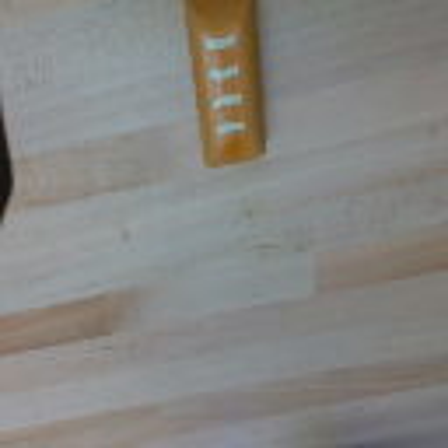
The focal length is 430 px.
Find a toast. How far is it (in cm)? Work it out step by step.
Pixel: (229, 82)
Edges: (198, 84), (260, 76)
Apparent span = sqrt((260 - 198)^2 + (84 - 76)^2) = 63 px
Physical span ≈ 4.5 cm
Distance from the camera = focal length * physical span / apparent span = 430 * 4.5 / 63 = 30.7 cm
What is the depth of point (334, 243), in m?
0.382
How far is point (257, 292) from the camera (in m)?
0.402
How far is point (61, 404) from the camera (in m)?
0.454
